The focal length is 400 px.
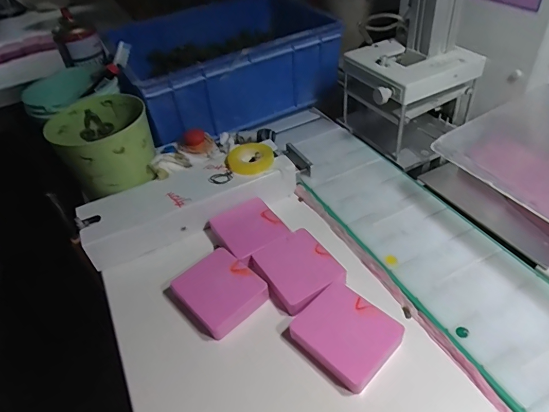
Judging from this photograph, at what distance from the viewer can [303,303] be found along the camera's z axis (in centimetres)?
37.3

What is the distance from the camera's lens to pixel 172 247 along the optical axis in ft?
1.55

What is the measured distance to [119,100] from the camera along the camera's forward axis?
525 mm

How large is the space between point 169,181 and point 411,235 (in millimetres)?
293

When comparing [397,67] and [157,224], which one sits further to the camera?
[397,67]

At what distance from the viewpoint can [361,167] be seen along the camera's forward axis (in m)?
0.53

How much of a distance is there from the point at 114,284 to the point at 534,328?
0.42 metres

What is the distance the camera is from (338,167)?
53.5 centimetres

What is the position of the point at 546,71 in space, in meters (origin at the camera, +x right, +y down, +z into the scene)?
(0.320, -0.158, 0.468)

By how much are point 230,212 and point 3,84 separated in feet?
2.23

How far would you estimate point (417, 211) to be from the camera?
0.46 metres

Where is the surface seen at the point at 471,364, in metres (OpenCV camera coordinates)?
(0.161, 0.130, 0.325)

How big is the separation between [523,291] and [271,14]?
2.127 feet

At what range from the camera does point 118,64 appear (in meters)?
0.56

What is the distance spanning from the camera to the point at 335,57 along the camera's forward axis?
0.65 meters

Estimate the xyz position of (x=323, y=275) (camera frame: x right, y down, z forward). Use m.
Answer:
(0.048, 0.067, 0.386)

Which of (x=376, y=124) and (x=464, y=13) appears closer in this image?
(x=464, y=13)

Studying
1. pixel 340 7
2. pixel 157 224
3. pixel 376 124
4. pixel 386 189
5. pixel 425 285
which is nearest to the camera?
pixel 425 285

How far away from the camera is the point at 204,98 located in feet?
1.93

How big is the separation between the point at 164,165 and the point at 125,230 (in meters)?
0.11

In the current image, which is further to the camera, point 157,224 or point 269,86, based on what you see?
point 269,86

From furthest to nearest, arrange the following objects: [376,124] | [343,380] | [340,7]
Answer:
[340,7] → [376,124] → [343,380]

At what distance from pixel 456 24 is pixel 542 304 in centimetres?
34.9
